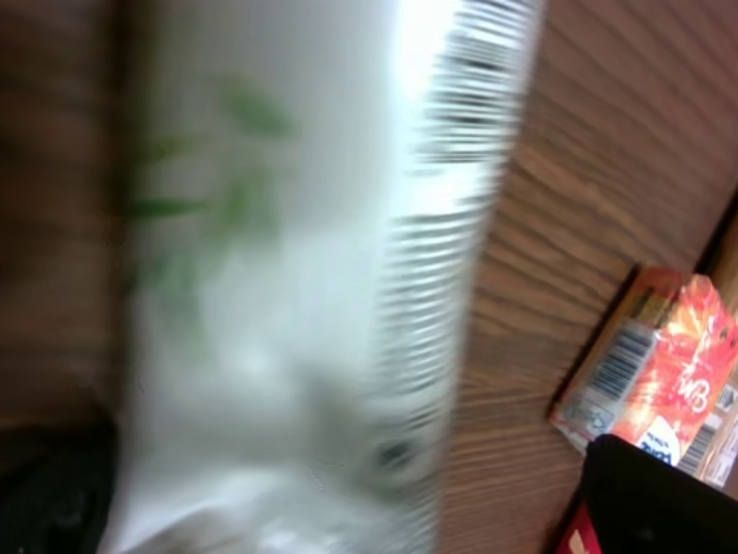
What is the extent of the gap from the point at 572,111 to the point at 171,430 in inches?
5.39

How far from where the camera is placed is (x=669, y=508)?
7.1cm

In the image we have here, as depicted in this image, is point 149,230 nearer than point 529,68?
Yes

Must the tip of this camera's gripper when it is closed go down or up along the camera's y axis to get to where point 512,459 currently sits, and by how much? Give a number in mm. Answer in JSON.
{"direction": "down", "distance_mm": 34}

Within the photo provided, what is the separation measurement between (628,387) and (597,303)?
3.2 cm

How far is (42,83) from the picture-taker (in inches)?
2.83

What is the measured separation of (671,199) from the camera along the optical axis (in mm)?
203

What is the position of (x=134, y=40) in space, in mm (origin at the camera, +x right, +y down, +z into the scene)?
(-37, -38, 77)

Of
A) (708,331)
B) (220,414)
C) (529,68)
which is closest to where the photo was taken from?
(220,414)

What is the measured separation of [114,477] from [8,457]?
1.9 cm

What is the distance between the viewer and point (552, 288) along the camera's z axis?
17.1 centimetres

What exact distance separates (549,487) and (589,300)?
0.280ft

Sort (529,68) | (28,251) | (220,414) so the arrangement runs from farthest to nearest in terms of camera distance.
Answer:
(529,68) > (220,414) > (28,251)

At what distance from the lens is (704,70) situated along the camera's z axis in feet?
0.62

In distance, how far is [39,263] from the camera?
7.8 centimetres

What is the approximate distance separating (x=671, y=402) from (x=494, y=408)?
0.231ft

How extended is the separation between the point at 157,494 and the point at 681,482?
0.303 feet

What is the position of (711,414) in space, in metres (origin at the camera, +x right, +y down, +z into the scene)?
(0.148, 0.060, 0.221)

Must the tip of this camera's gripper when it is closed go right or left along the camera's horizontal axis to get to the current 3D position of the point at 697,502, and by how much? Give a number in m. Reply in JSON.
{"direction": "right", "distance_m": 0.048}

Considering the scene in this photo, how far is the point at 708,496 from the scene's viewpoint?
0.07 meters

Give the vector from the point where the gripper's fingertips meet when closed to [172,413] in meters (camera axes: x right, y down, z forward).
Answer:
(-0.034, -0.008, 0.001)

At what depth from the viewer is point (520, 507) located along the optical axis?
20.6 cm

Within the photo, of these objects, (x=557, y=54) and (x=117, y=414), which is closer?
(x=117, y=414)

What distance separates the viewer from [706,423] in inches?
8.71

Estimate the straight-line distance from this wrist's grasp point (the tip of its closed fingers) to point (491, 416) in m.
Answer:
0.09

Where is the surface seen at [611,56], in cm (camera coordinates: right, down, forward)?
(7.3, -6.7, 15.2)

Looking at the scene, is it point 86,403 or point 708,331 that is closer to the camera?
point 86,403
